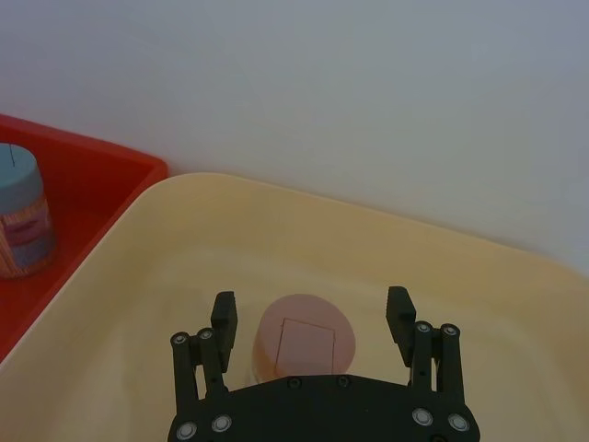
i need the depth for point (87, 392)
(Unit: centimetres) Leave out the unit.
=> 19.8
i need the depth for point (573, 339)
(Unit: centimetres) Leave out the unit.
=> 28.8
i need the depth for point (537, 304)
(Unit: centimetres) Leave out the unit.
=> 28.9
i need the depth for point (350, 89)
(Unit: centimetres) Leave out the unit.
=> 22.5
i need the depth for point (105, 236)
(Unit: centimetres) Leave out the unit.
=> 19.9
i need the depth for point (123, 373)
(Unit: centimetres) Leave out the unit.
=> 21.5
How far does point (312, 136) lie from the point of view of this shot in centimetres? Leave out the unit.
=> 25.1
